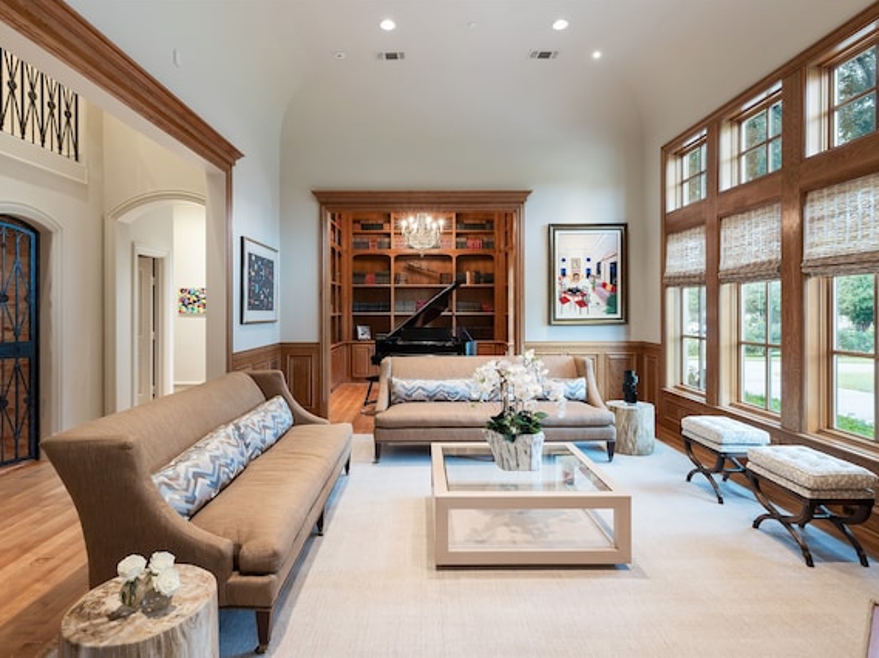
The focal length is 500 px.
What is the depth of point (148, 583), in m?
1.487
